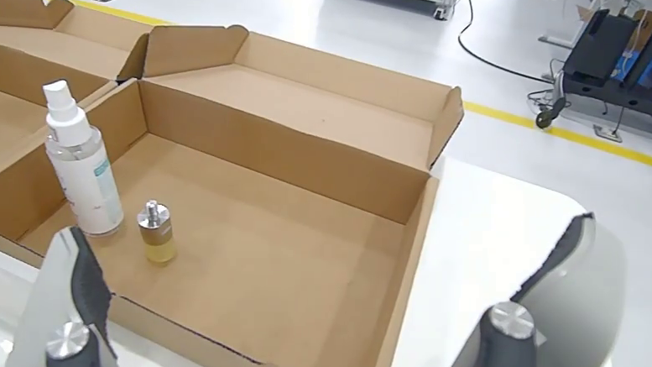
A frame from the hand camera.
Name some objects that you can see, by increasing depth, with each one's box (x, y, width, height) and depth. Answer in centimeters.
white spray bottle: [43, 80, 80, 156]; 29.4 cm
small glass bottle: [138, 200, 39, 65]; 31.1 cm

